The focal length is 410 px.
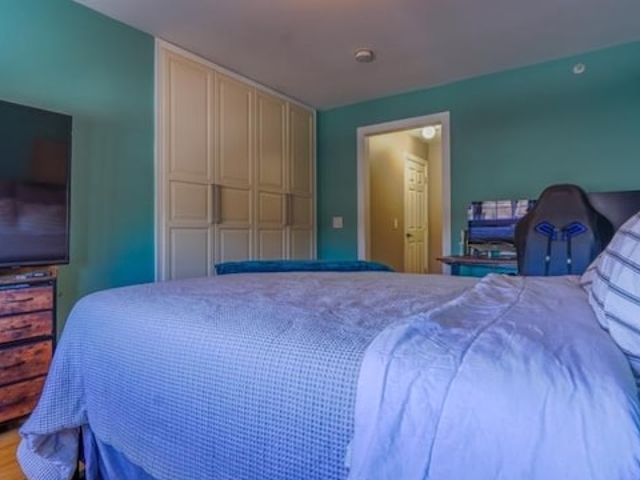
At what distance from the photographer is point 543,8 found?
279cm

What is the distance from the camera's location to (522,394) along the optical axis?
2.09 feet

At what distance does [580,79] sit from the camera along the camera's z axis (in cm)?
351

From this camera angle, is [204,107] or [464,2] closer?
[464,2]

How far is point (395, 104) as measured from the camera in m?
4.46

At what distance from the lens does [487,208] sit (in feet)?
12.0

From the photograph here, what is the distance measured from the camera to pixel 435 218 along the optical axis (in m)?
7.01

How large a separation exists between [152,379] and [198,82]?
9.88 feet

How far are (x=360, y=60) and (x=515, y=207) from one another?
181cm

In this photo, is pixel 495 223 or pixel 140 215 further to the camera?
pixel 495 223

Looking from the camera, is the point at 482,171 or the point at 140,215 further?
the point at 482,171

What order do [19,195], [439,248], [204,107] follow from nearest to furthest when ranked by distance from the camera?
[19,195]
[204,107]
[439,248]

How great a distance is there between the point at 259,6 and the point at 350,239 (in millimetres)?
2776

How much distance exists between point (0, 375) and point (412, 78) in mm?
3906

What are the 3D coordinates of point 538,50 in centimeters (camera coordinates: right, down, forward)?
(179, -157, 343)

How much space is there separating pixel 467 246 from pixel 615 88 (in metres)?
1.70

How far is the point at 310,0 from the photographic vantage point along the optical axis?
2.60 meters

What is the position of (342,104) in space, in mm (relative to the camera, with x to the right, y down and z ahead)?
(252, -1595, 4789)

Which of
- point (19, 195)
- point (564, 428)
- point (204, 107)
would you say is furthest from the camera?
point (204, 107)

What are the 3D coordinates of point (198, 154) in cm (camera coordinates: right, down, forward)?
(-105, -74, 344)

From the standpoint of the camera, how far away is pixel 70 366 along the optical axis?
4.34ft

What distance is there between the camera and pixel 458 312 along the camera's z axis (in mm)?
1038

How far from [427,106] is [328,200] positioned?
1.55 m
